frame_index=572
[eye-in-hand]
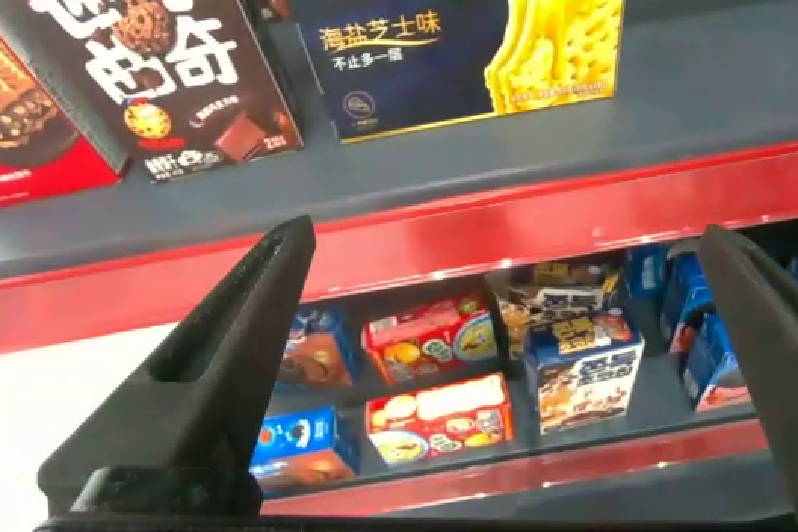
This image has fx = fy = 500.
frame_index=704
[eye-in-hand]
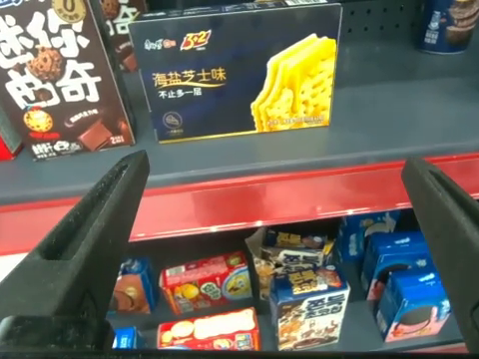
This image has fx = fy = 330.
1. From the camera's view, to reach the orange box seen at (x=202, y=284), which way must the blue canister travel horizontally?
left
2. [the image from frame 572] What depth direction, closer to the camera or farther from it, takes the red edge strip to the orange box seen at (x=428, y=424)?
farther
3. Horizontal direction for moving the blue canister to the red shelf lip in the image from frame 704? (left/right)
left
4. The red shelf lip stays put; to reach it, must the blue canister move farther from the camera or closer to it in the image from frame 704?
closer
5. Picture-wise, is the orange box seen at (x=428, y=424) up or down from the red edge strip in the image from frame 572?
down
